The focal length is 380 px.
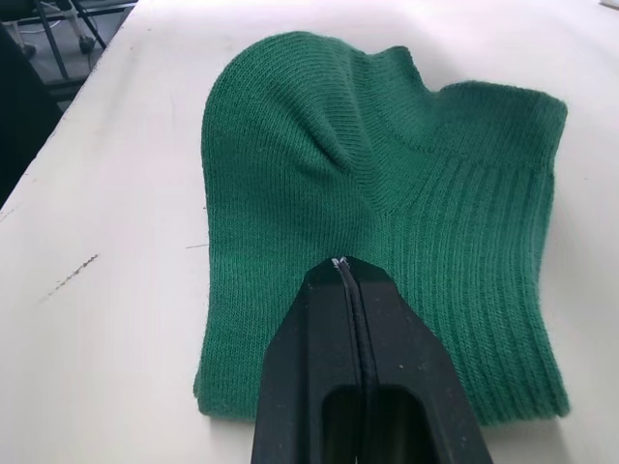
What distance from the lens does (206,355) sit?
0.091m

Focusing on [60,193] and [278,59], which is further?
[60,193]

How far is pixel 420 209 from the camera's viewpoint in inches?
4.41

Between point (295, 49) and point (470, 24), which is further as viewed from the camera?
point (470, 24)

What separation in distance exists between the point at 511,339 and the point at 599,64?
183 millimetres

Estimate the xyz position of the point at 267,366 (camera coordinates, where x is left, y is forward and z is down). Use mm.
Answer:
(7, 62, 23)

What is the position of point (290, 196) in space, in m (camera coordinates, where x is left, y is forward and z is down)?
(0.005, 0.105, -0.009)

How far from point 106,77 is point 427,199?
20.7 centimetres

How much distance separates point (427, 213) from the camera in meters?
0.111

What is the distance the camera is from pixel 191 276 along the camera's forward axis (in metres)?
0.121

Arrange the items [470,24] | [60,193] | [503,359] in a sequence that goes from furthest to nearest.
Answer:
[470,24] → [60,193] → [503,359]

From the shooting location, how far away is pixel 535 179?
111 mm

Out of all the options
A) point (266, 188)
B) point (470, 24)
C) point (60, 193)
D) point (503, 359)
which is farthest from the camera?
point (470, 24)

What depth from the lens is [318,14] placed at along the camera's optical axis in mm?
253

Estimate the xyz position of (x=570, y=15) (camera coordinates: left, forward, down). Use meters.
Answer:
(-0.158, 0.227, -0.130)

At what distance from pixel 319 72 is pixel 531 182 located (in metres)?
0.070

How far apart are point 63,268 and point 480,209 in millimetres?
139

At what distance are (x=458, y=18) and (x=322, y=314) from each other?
239 millimetres

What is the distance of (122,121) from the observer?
190 mm

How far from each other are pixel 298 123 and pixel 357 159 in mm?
21

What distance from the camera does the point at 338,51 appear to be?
118 mm

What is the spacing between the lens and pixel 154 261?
0.128 meters

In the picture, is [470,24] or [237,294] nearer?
[237,294]
